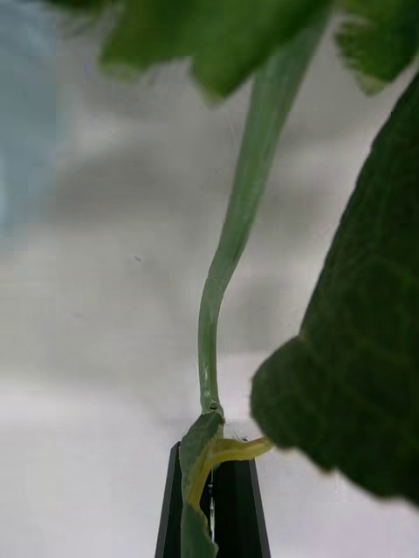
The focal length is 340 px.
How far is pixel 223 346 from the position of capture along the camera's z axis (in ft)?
0.339

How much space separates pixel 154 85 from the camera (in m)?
0.077

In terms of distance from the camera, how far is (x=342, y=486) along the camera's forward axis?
0.387 feet

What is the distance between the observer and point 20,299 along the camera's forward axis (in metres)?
0.108

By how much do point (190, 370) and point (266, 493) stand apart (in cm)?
5.9

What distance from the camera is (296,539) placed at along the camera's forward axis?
5.19 inches

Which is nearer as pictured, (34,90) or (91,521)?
(34,90)

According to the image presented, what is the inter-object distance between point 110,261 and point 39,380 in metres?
0.056

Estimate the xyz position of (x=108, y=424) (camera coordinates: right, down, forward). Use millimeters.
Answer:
(-35, 52, 123)

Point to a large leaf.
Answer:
(350,384)

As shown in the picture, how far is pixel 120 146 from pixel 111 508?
0.466ft

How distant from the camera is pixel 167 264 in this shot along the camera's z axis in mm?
96

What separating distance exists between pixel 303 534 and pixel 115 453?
7.8 cm

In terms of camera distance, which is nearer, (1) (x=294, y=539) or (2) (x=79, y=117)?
(2) (x=79, y=117)

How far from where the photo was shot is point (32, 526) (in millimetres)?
155

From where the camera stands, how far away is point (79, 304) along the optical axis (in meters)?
0.105

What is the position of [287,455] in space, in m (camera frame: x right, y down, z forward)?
(0.028, 0.060, 0.116)

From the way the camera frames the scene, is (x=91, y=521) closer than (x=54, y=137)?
No
